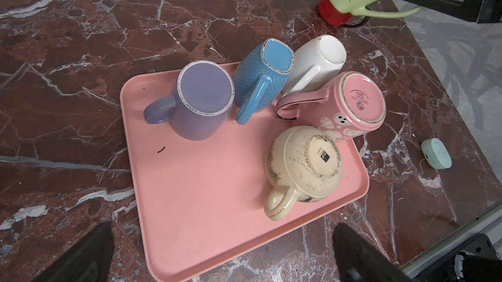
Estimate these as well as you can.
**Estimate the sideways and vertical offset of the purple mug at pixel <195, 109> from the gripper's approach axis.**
33 mm to the left; 24 mm down

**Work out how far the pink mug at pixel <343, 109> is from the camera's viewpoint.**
287 mm

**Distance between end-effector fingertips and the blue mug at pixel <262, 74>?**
233 mm

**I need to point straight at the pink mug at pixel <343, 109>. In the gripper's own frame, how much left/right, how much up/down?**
160 mm to the right; 36 mm down

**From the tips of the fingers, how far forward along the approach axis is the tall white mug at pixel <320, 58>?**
267 mm

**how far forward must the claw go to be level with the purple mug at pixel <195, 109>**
173 mm

